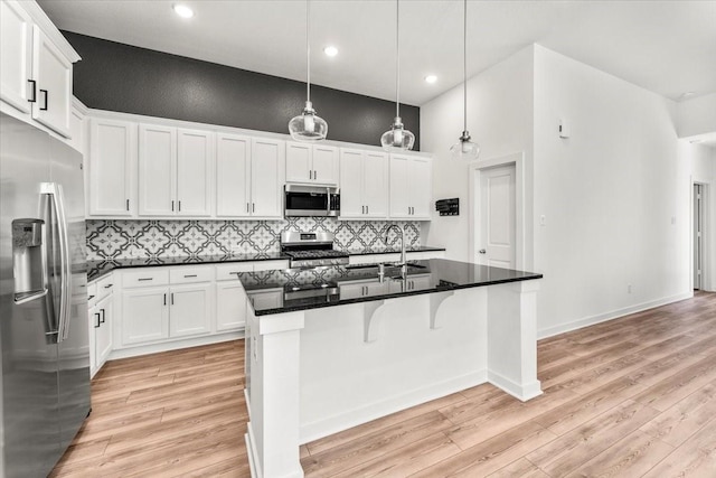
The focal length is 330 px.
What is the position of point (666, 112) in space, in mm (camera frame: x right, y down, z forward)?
(4904, -2011, 5250)

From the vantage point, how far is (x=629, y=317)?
4582 mm

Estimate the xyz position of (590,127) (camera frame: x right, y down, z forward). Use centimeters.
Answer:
(298, -144, 424)

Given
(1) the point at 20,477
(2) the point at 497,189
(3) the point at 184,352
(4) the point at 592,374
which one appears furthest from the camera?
(2) the point at 497,189

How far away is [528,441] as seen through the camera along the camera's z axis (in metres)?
1.99

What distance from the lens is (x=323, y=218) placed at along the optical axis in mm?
4758

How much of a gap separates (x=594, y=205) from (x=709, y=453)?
10.2ft

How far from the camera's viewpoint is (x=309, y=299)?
1.68 meters

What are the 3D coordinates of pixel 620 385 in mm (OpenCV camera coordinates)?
(2138, 1194, 2689)

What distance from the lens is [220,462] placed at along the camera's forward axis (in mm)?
1843

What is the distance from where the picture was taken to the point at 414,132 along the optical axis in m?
5.57

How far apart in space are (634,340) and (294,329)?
404 cm

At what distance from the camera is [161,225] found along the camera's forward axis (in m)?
3.87

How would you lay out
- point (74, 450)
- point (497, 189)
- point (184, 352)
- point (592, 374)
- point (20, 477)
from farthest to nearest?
point (497, 189) > point (184, 352) > point (592, 374) > point (74, 450) > point (20, 477)

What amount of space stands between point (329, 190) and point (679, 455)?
12.9 ft

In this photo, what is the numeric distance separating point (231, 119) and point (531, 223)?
385 centimetres

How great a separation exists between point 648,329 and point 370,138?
175 inches

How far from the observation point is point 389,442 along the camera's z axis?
1980mm

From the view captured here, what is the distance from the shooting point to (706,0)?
2.98 meters

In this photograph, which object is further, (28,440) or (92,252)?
(92,252)

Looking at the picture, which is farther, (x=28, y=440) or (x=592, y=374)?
(x=592, y=374)

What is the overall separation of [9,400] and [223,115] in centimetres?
355

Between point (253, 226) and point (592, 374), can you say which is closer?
point (592, 374)
